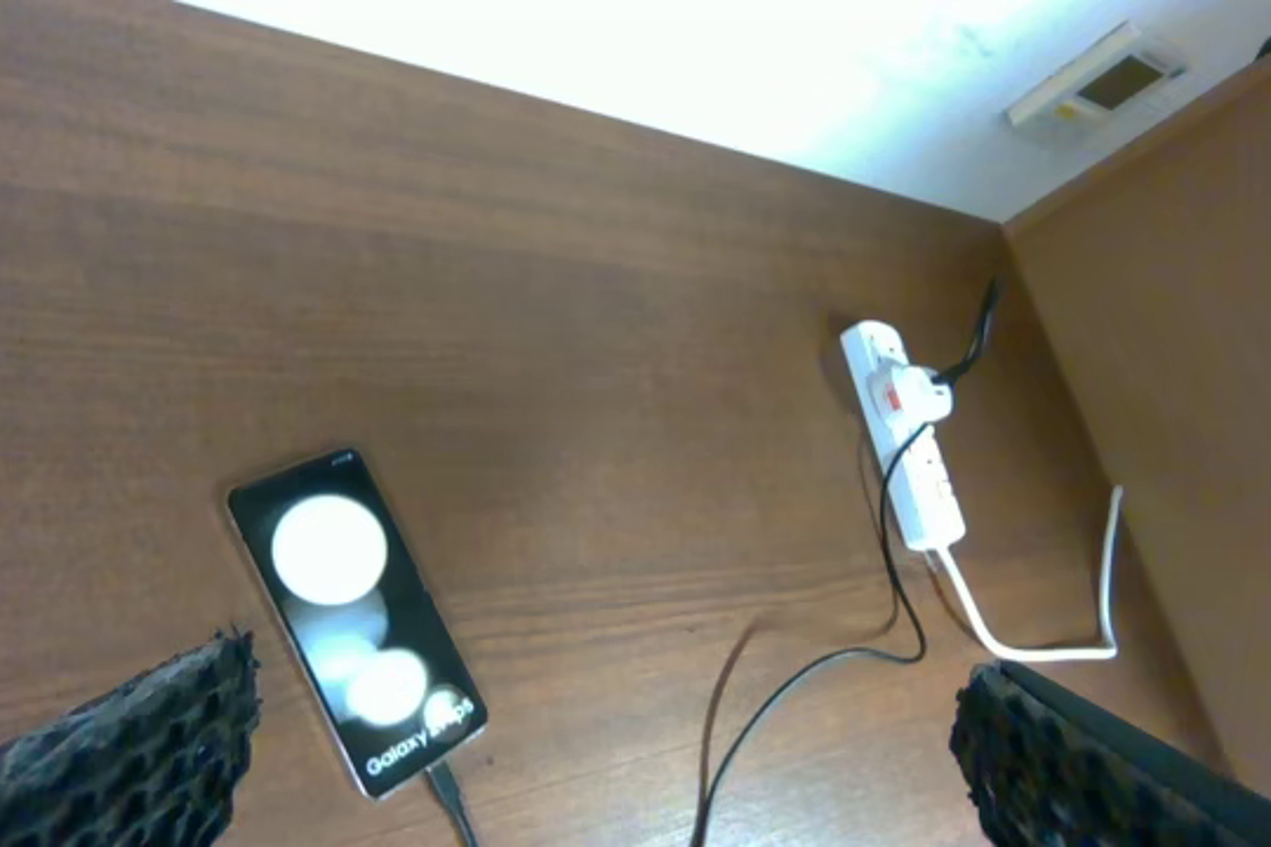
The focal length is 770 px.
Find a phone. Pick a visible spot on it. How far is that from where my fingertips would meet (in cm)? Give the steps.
Where the fingertips would meet: at (615, 695), depth: about 9.5 cm
Phone: at (389, 674), depth: about 37.9 cm
Ahead = object depth - fingertip depth = 37.9 - 9.5 = 28.4 cm
Right of the fingertips: about -11.5 cm
Down from the fingertips: about 9.0 cm
Total distance = sqrt(ahead^2 + right^2 + down^2) = sqrt(28.4^2 + (-11.5)^2 + 9.0^2) = 31.9 cm
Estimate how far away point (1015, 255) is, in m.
0.99
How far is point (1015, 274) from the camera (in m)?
0.97
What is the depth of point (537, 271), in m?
0.54
